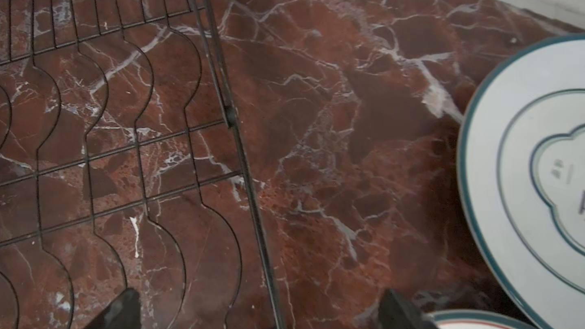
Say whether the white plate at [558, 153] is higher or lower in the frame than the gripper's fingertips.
Higher.
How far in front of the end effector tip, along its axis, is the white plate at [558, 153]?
10.8 cm.
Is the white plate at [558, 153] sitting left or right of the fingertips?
Right.
